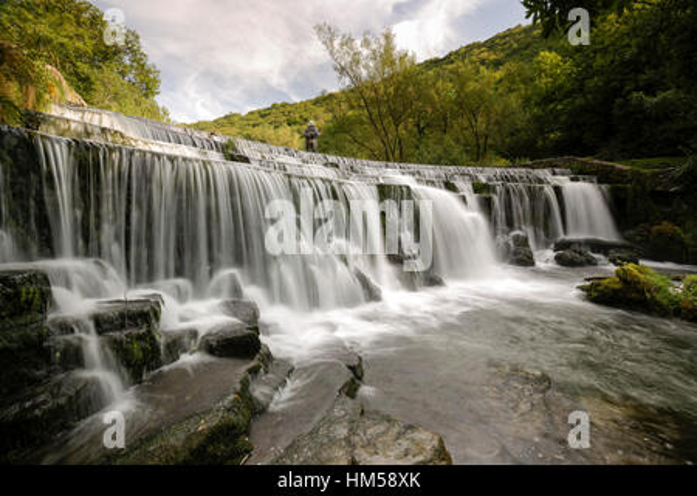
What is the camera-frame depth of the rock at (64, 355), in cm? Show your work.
Opposite edges: (66, 335), (66, 371)
Physical span across the view: about 26.8 cm
Apparent span = 371 - 335 = 36 px
Focal length: about 280 px
Distance from the camera = focal length * physical span / apparent span = 280 * 26.8 / 36 = 208.4 cm
